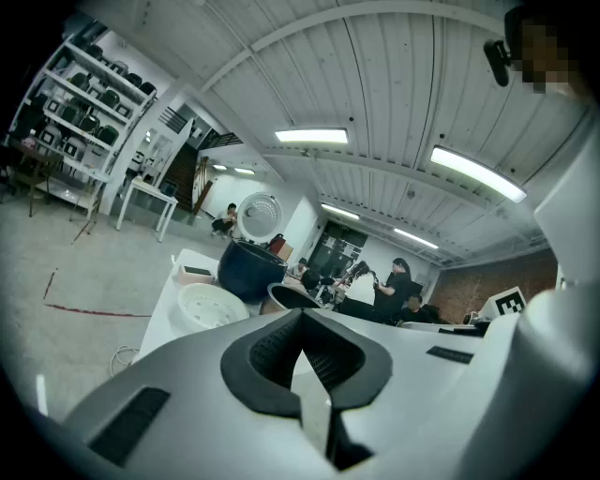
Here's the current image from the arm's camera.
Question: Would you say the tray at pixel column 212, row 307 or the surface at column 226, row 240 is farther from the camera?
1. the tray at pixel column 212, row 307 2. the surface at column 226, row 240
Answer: 2. the surface at column 226, row 240

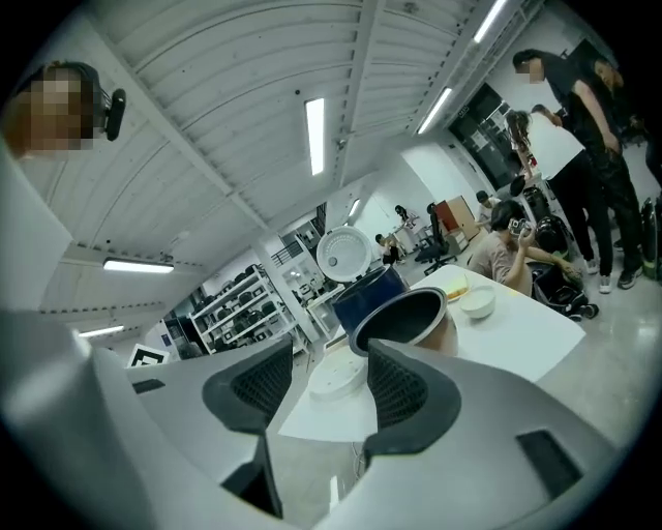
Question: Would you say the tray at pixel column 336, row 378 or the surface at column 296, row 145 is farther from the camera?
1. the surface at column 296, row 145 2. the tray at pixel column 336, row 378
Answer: 1. the surface at column 296, row 145

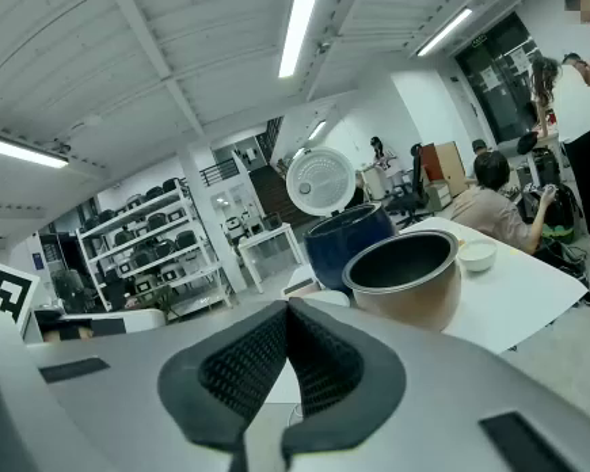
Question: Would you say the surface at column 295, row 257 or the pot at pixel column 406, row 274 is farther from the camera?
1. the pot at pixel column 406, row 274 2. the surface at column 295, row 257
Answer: 2. the surface at column 295, row 257

